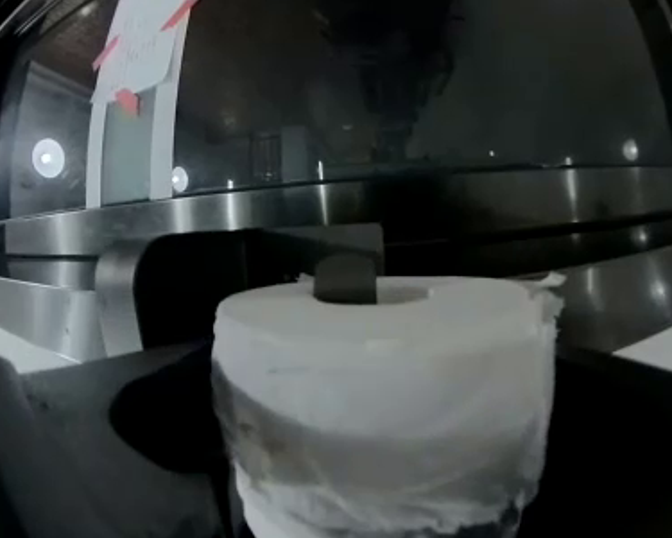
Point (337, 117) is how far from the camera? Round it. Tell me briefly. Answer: Its depth is about 35 cm.
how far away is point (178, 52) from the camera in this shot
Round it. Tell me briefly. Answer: Its depth is about 37 cm.
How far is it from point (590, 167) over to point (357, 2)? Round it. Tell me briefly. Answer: It comes to 47 cm.
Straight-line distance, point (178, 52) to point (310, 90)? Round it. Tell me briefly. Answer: About 29 cm.
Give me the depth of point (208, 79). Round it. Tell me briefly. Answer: Somewhere near 37 cm.
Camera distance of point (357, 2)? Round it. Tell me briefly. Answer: It's roughly 31 cm from the lens.
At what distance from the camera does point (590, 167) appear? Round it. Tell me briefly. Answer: 29 cm, roughly.
